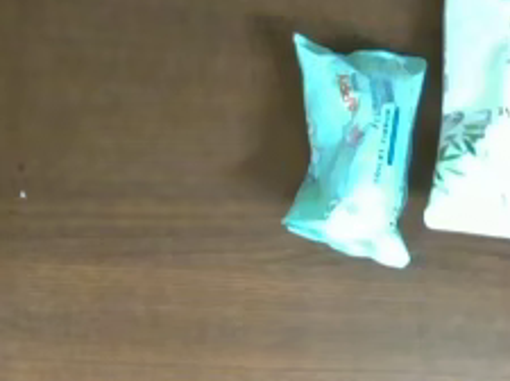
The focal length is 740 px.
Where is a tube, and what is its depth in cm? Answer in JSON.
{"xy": [479, 205], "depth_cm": 40.2}
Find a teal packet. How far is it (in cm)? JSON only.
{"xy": [363, 85], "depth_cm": 38.9}
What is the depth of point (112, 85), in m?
0.42
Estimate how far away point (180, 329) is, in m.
0.42
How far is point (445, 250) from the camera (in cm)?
44.2
